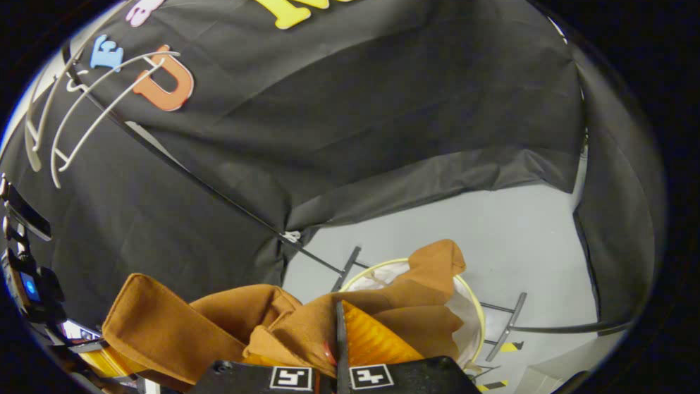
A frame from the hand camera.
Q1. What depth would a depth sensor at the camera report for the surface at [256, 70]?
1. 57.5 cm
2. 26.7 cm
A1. 1

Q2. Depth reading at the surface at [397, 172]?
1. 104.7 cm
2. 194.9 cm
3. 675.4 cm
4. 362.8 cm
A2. 1

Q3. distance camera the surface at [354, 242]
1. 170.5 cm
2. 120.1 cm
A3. 2

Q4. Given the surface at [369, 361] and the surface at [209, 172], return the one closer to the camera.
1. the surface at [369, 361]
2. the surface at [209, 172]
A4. 1

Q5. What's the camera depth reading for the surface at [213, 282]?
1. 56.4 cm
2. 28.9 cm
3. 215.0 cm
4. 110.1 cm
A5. 4

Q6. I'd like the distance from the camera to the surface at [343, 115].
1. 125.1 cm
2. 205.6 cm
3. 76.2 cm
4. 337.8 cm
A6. 3

